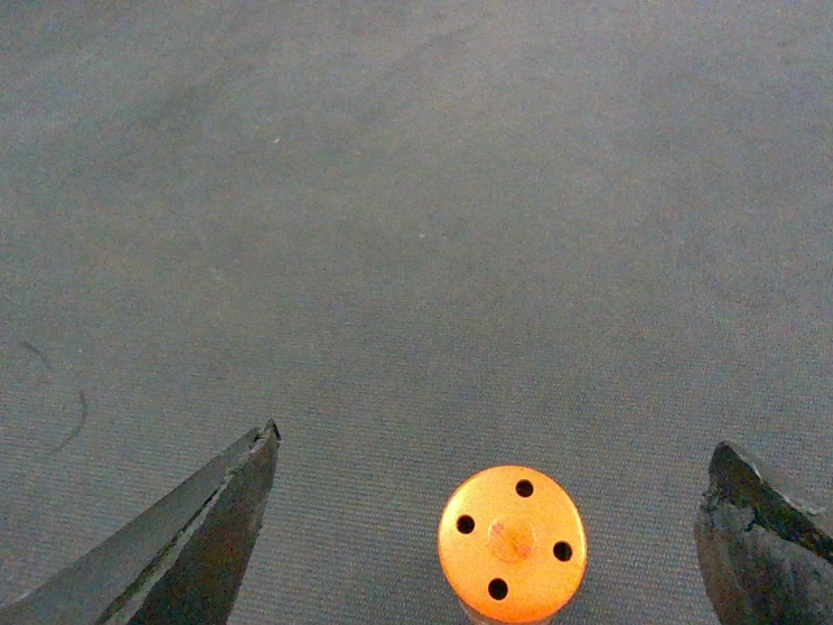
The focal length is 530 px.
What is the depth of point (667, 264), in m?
0.322
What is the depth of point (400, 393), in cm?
28.1
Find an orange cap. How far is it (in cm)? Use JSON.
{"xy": [510, 537], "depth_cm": 15.6}
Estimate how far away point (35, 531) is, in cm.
25.5
